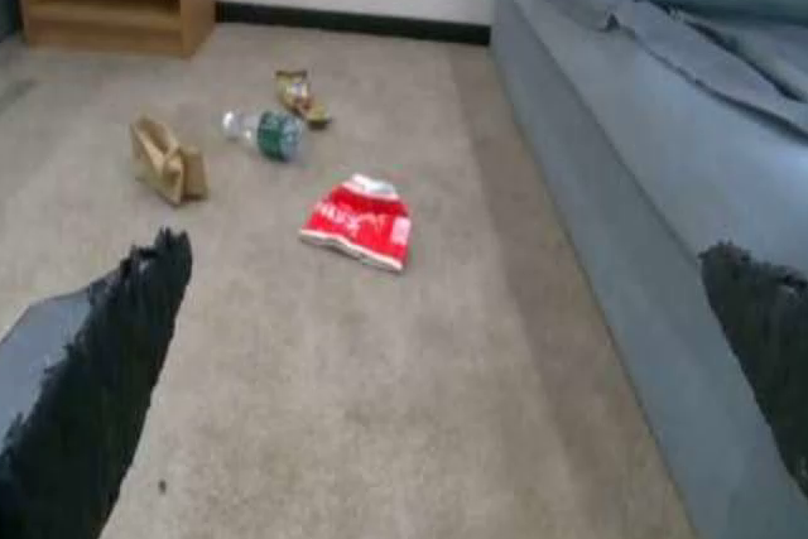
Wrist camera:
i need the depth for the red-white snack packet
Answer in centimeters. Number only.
94.0
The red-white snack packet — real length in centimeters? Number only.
15.0
